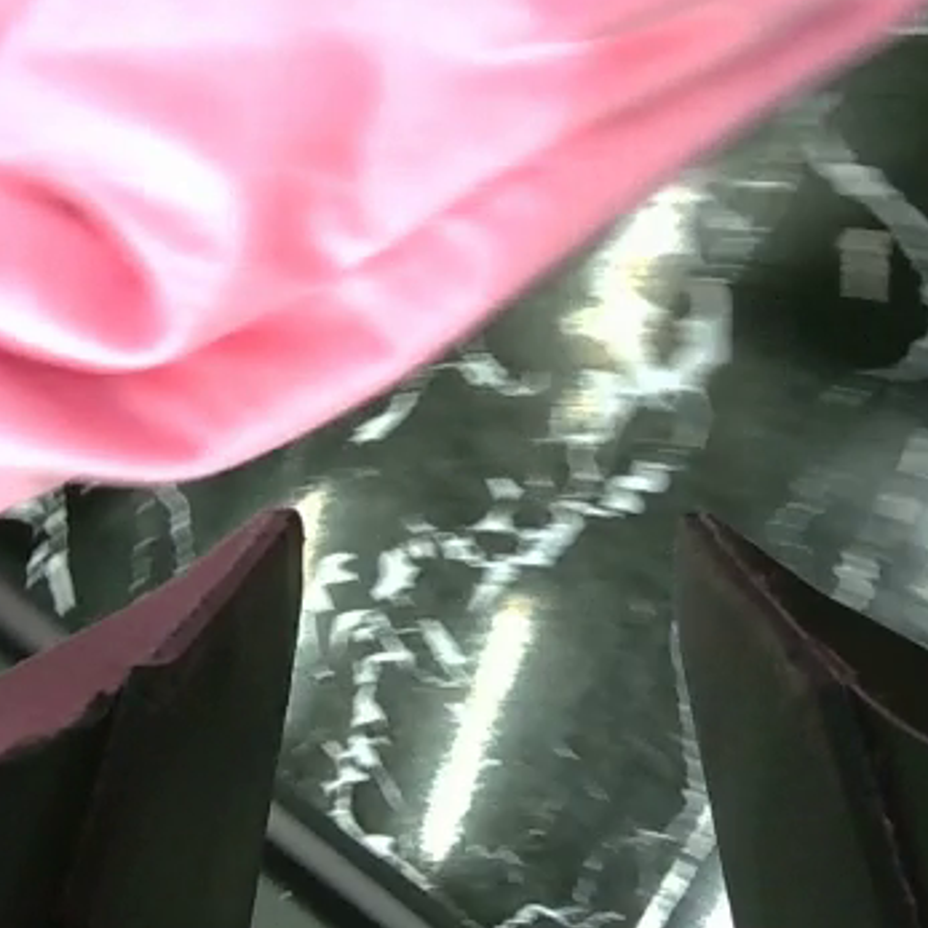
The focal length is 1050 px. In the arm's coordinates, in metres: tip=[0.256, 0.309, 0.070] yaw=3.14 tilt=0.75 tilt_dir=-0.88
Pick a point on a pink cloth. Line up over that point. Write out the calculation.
Pink cloth: pixel (199, 70)
Spot straight below the gripper: (646, 417)
Error right in the image ≈ -0.078 m
Error up in the image ≈ 0.063 m
Image right, in the arm's axes = (cos(yaw), sin(yaw)) = (cos(3.14), sin(3.14)) = (-1.000, 0.002)
Image up, in the arm's axes = (-sin(yaw), cos(yaw)) = (-0.002, -1.000)
Move = error right × image right + error up × image up = -0.078 × (-1.000, 0.002) + 0.063 × (-0.002, -1.000) = (0.078, -0.063) m
New position = tip + move = (0.256, 0.309) + (0.078, -0.063) = (0.334, 0.246) m
Length of the move = √(0.078² + (-0.063)²) = 0.100 m
Lined up already (within 0.02 m)? 0.100 ≥ 0.02, so no
